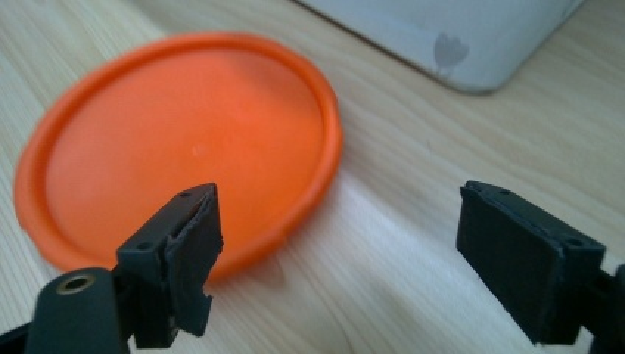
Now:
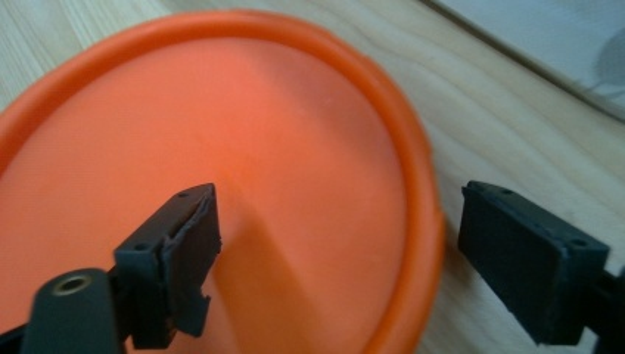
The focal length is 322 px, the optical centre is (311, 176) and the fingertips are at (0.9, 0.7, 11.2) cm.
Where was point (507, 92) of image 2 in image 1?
[393, 78]
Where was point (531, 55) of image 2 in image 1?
[404, 55]
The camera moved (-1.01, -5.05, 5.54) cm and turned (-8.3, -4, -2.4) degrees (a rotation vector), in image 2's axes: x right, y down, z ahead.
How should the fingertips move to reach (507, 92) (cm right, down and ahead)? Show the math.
Same point in image 1: (393, 78)
Lens distortion: small
Corrected for the turn = (393, 78) rotated by (8.3, 4, 2.4) degrees = (428, 26)
Parallax in x = 428 − 507 = -79 px
Pixels from centre = 428 − 311 = 117 px
Depth = (focal length × move right − pixels from centre × move ahead) ÷ parallax = (322 × (-1.01) − 117 × 5.54) ÷ (-79) = (-325.22 − 648.18) ÷ (-79) = -973.4 ÷ (-79) = 12.3 cm
Right of the camera = (x − centre x) × depth ÷ focal length = (507 − 311) × 12.3 ÷ 322 = 7.5 cm
Down from the camera = (y − centre y) × depth ÷ focal length = (92 − 176) × 12.3 ÷ 322 = -3.2 cm
Offset = (right, down, depth) − fingertips = (7.5, -3.2, 12.3) − (0.9, 0.7, 11.2) = (6.6, -3.9, 1.1) cm
Between the fingers? no
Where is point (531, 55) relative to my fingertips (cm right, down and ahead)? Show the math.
Same point in image 1: (404, 55)
Lens distortion: small
Corrected for the turn = (404, 55) rotated by (8.3, 4, 2.4) degrees = (443, -1)
Parallax in x = 443 − 531 = -88 px
Pixels from centre = 443 − 311 = 132 px
Depth = (focal length × move right − pixels from centre × move ahead) ÷ parallax = (322 × (-1.01) − 132 × 5.54) ÷ (-88) = (-325.22 − 731.28) ÷ (-88) = -1056.5 ÷ (-88) = 12.0 cm
Right of the camera = (x − centre x) × depth ÷ focal length = (531 − 311) × 12.0 ÷ 322 = 8.2 cm
Down from the camera = (y − centre y) × depth ÷ focal length = (55 − 176) × 12.0 ÷ 322 = -4.5 cm
Offset = (right, down, depth) − fingertips = (8.2, -4.5, 12.0) − (0.9, 0.7, 11.2) = (7.3, -5.2, 0.8) cm
Between the fingers? no
